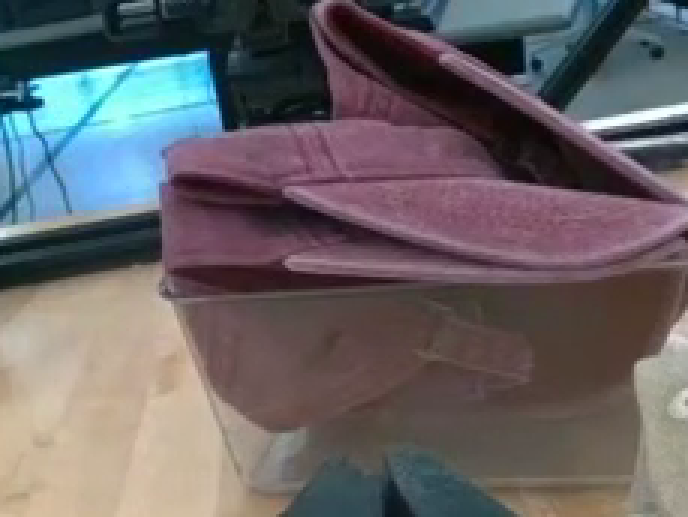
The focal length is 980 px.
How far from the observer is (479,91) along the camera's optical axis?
0.395 meters

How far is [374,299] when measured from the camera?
14.38 inches

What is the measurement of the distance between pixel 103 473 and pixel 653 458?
0.332 metres

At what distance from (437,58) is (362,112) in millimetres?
36

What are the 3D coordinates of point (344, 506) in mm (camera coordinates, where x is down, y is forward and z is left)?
(23, 87, 0)

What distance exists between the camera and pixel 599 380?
40.8cm

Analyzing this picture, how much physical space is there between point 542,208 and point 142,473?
239 millimetres

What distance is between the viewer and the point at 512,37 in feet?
3.771

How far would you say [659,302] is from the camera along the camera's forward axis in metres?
0.371

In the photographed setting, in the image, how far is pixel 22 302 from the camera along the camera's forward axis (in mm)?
730

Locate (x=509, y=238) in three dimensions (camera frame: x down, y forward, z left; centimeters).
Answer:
(-0.6, 33.7, -5.5)

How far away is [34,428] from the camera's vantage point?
0.532 m

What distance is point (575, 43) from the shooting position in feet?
2.531

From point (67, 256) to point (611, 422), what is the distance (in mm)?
497

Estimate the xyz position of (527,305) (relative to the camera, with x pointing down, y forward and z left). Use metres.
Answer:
(0.018, 0.371, -0.068)

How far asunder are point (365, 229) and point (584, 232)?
75 millimetres

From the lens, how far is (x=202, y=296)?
14.64 inches
